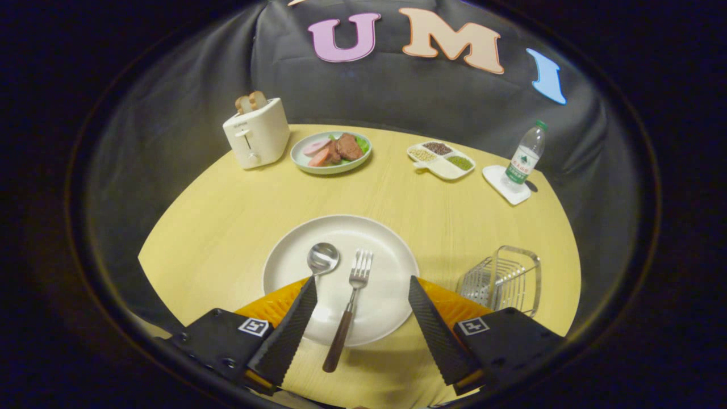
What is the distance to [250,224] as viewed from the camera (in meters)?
0.320

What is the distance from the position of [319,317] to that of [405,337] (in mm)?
118

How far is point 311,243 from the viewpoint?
27.9cm

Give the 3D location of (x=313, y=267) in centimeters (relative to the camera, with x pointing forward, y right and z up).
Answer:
(24.7, -7.7, -9.0)

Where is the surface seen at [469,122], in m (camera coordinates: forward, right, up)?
(0.527, 0.371, 0.372)

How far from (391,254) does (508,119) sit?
2.217ft

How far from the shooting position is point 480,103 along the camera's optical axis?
454 millimetres

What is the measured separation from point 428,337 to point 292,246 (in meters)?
0.238

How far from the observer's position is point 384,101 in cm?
59.2

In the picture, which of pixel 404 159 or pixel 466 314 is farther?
pixel 404 159

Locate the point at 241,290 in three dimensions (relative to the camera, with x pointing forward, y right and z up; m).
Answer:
(0.225, -0.206, -0.147)

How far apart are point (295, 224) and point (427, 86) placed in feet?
2.157

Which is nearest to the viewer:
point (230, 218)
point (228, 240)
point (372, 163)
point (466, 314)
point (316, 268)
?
point (466, 314)

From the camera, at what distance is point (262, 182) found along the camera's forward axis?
1.343ft

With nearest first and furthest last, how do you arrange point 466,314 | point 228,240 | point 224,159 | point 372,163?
point 466,314
point 228,240
point 372,163
point 224,159

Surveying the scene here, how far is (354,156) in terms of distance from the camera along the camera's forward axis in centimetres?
43.4

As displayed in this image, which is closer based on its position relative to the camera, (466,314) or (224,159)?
(466,314)

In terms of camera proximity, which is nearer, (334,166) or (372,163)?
(334,166)

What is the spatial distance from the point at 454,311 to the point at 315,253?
8.38 inches

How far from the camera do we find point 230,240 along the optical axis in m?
0.291

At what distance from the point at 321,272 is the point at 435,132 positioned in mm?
663

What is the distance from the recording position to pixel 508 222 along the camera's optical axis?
319mm

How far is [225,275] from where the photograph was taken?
24.1 centimetres
